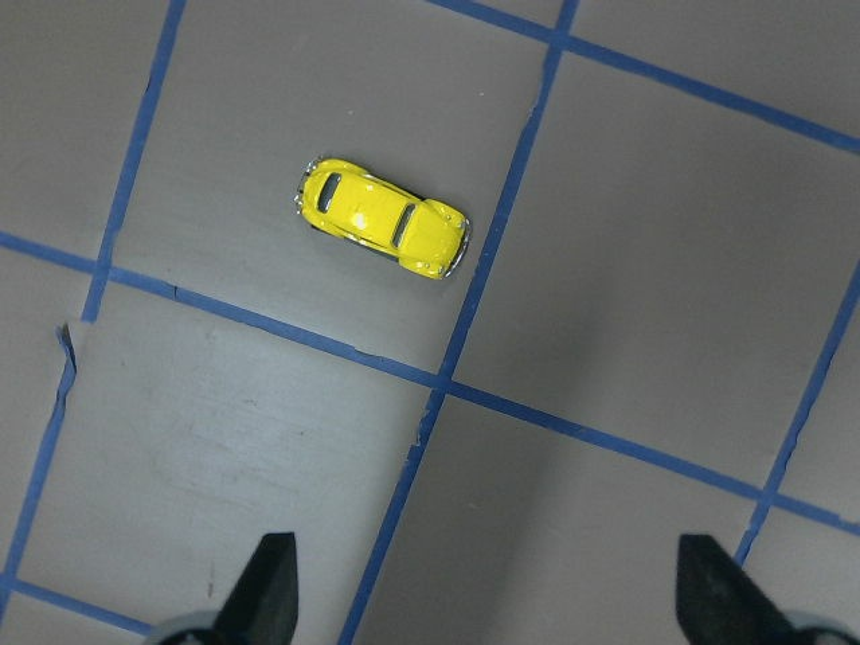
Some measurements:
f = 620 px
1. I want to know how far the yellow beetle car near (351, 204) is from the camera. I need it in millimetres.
The camera is 377 mm from the yellow beetle car near (351, 204).
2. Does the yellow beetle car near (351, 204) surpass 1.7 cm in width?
Yes
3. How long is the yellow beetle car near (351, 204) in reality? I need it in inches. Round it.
It comes to about 4 in.
